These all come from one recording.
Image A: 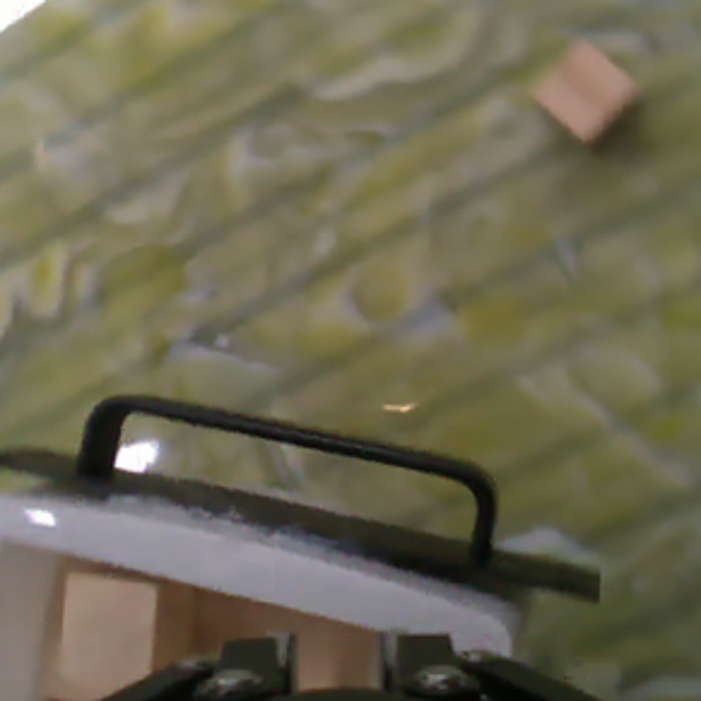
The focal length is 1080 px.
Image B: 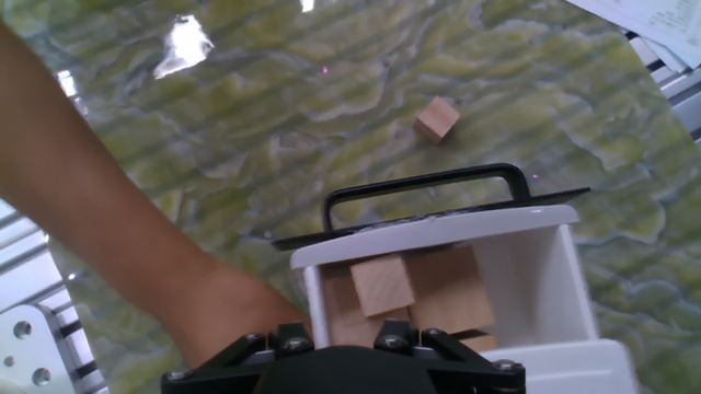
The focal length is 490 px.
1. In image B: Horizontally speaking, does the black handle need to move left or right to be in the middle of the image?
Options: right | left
left
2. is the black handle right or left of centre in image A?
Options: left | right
left
